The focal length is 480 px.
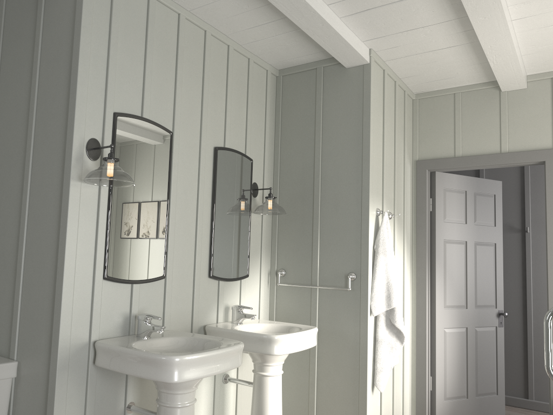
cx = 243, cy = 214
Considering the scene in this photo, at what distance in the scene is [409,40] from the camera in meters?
3.15

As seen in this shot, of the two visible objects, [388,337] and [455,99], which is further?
[455,99]

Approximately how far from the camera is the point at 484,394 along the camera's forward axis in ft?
13.3

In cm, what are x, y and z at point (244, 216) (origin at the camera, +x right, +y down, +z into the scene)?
(1, 1, 329)

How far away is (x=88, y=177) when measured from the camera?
6.97ft

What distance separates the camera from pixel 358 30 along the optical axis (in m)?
3.03

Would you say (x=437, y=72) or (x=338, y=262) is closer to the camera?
(x=338, y=262)

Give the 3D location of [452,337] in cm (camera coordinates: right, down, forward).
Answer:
(173, 102, 395)

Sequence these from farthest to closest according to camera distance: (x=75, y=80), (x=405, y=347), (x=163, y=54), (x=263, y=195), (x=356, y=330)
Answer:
1. (x=405, y=347)
2. (x=263, y=195)
3. (x=356, y=330)
4. (x=163, y=54)
5. (x=75, y=80)

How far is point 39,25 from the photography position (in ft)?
8.11

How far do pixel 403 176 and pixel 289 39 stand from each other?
1.47 meters

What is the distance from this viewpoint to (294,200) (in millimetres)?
3537

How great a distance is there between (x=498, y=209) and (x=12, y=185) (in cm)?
393

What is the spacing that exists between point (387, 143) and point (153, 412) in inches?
96.6

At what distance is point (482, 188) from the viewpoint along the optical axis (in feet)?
13.8

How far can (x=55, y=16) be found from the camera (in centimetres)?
241

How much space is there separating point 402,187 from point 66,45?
2.68m

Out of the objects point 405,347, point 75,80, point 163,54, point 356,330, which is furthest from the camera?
point 405,347

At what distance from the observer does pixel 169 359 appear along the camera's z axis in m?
1.97

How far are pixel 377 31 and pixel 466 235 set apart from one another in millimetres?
2013

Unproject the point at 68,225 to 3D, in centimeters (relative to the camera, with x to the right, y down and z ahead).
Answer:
(-79, 5, 217)

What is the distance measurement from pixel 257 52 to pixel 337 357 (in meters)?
2.19
